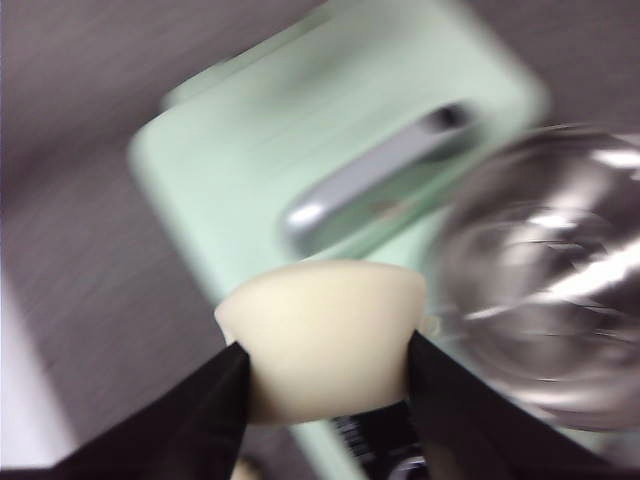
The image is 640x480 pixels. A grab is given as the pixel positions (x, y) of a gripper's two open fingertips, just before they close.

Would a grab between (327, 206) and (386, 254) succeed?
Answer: No

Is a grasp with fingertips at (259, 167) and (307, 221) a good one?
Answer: No

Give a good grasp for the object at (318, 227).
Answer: [[351, 152], [404, 219]]

